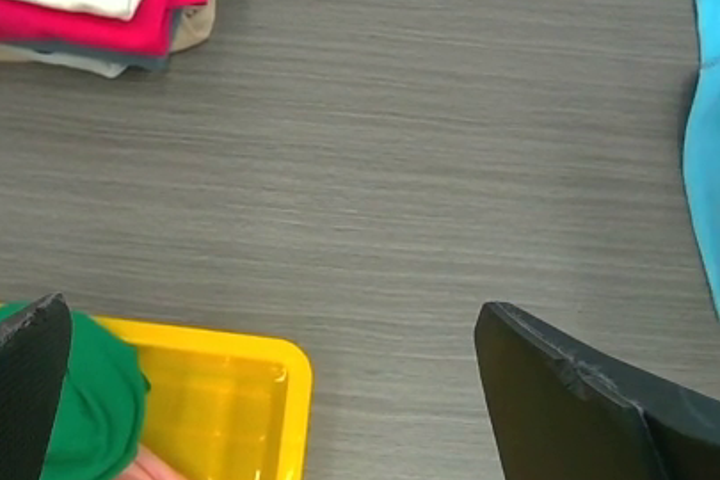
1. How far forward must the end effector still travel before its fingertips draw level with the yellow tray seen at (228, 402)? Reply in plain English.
Around 100 mm to go.
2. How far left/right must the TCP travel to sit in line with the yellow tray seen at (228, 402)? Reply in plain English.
Probably 34 mm to the left.
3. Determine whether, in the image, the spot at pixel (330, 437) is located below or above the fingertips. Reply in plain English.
The spot at pixel (330, 437) appears below the fingertips in the image.
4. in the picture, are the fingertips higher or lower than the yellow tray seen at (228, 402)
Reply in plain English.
The fingertips are higher in the picture.
